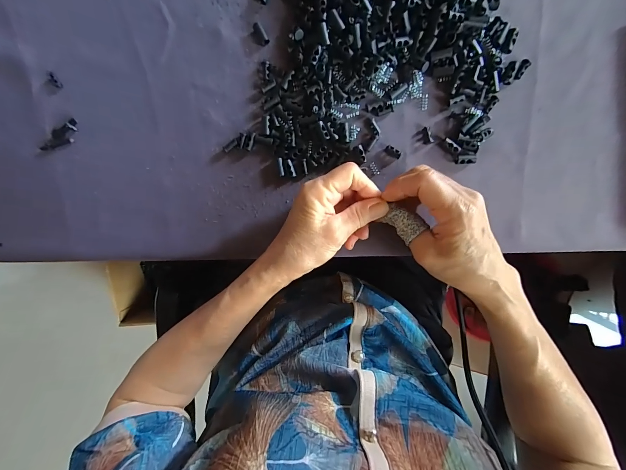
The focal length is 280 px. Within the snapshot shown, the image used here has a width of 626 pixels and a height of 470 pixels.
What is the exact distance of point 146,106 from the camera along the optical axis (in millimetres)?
287

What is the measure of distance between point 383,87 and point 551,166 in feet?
0.589

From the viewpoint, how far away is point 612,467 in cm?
25.0

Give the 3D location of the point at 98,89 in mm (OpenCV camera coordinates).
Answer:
(-218, -148, 285)

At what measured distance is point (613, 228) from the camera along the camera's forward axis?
10.81 inches

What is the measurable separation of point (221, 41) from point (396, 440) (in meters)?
0.384

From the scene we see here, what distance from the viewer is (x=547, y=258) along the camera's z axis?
0.559m

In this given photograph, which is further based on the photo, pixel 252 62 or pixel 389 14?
pixel 252 62

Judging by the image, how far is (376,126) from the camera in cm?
27.1

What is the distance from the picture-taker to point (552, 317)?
596 millimetres

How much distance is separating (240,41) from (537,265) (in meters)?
0.653

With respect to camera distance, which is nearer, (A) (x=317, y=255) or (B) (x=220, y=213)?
(A) (x=317, y=255)

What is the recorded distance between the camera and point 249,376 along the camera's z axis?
11.42 inches

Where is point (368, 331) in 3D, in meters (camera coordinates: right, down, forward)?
(0.058, 0.101, 0.296)

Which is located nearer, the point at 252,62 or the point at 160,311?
the point at 252,62

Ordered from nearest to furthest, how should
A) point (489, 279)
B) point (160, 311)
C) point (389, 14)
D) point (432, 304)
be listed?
point (489, 279) → point (389, 14) → point (160, 311) → point (432, 304)

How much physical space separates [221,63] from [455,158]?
246 millimetres

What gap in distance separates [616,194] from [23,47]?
1.995 feet

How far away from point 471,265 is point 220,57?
11.64 inches

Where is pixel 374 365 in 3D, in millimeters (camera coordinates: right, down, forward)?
(61, 129, 279)

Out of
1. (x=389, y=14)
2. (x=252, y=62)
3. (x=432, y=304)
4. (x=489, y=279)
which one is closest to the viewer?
(x=489, y=279)

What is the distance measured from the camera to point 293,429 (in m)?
0.197

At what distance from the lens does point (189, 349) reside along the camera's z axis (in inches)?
10.30
